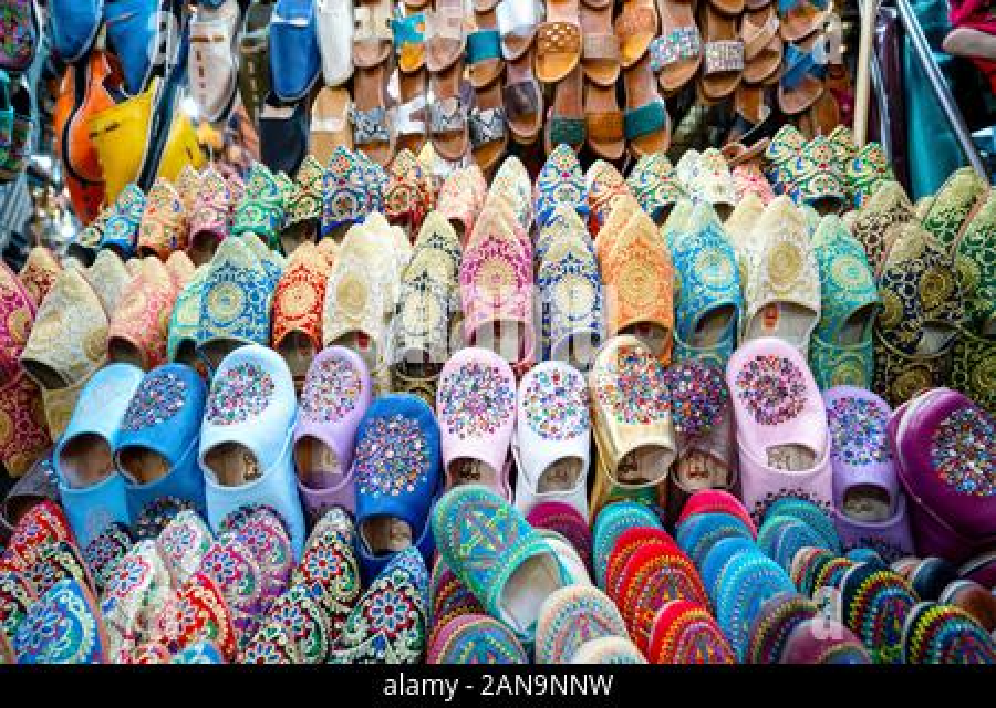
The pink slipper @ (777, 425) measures 0.1 m across.
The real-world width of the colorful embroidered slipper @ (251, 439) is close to 0.1 m.
